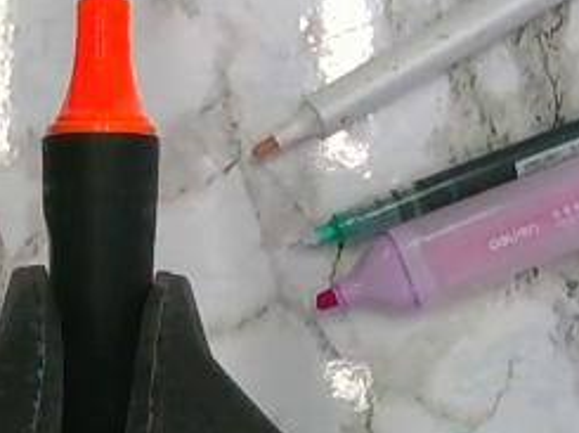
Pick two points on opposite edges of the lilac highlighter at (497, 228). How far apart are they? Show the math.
Physical span ~ 2.3 cm
Edge pixels: (484, 195), (515, 274)
Span in pixels = sqrt((515 - 484)**2 + (274 - 195)**2) = 85 px
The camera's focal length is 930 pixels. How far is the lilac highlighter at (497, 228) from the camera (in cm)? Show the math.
Distance = focal length * physical span / span in pixels = 930 * 2.3 / 85 = 25.2 cm
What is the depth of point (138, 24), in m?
0.274
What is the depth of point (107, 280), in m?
0.128
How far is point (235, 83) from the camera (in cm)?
27.0
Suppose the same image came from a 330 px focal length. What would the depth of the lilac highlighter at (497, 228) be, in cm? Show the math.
Distance = focal length * physical span / span in pixels = 330 * 2.3 / 85 = 8.9 cm
